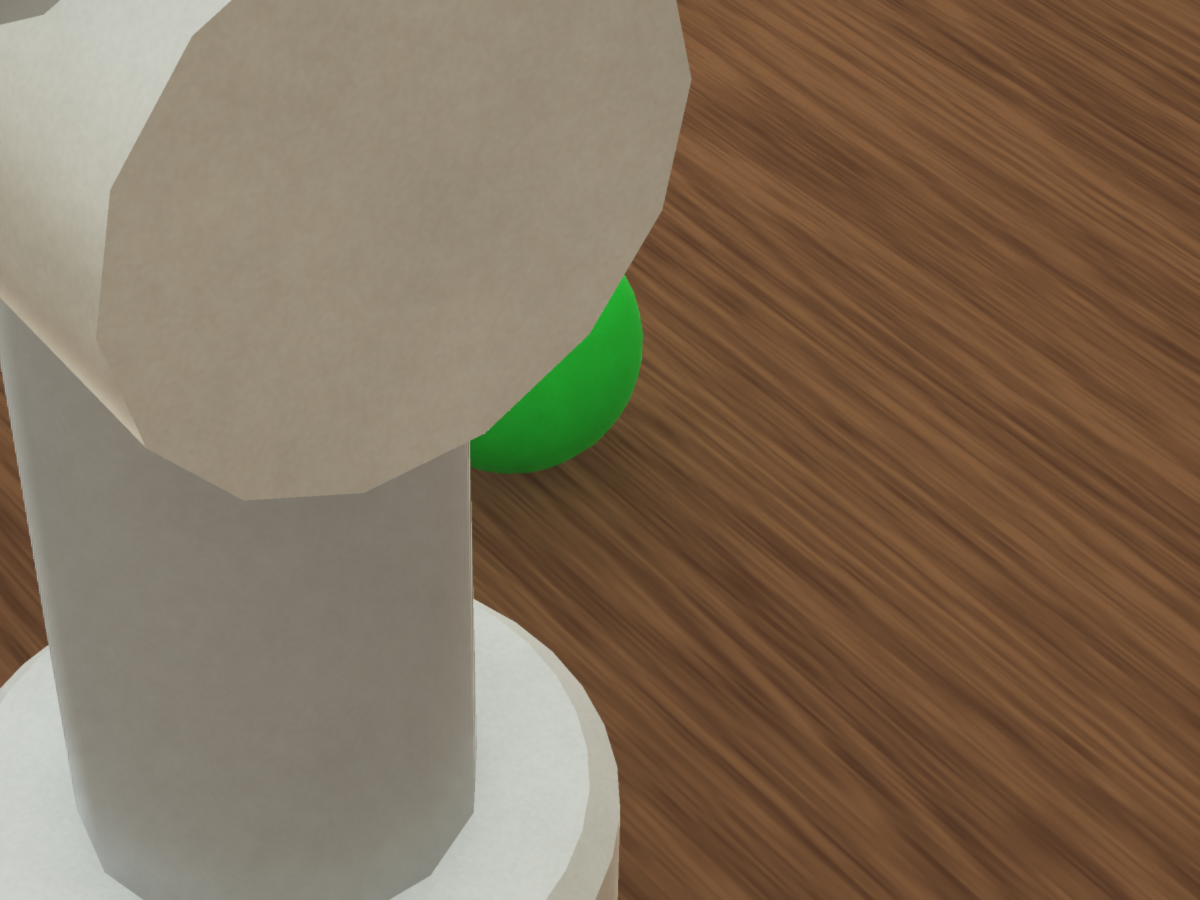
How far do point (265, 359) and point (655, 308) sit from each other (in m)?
0.232

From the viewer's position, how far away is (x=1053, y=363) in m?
0.469

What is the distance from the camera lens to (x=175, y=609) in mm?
293

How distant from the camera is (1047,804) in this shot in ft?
1.288

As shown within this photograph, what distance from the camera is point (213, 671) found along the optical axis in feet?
0.980

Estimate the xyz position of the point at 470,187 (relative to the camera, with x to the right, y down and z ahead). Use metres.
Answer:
(-0.012, -0.025, 0.256)

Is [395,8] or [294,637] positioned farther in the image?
[294,637]

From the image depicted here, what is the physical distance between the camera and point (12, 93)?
23.9cm

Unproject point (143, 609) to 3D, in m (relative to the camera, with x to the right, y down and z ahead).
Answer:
(-0.050, 0.017, 0.295)

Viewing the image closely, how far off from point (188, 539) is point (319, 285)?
4.6cm

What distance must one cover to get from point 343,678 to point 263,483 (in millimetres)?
48

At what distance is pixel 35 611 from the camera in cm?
42.0

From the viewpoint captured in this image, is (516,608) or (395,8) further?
(516,608)

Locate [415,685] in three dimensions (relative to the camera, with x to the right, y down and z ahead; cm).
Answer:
(-2.1, 2.7, 31.3)

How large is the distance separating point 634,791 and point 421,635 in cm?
9.3

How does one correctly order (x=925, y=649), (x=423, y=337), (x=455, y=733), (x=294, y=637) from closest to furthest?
(x=423, y=337) → (x=294, y=637) → (x=455, y=733) → (x=925, y=649)

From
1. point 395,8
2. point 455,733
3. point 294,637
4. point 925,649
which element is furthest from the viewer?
point 925,649

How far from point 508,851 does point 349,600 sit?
57 millimetres

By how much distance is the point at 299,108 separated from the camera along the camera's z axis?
23.7 cm

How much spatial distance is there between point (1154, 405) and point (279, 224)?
0.251 m

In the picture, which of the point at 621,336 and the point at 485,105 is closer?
the point at 485,105

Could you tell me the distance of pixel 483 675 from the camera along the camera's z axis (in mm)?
362

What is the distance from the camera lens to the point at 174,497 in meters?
0.282
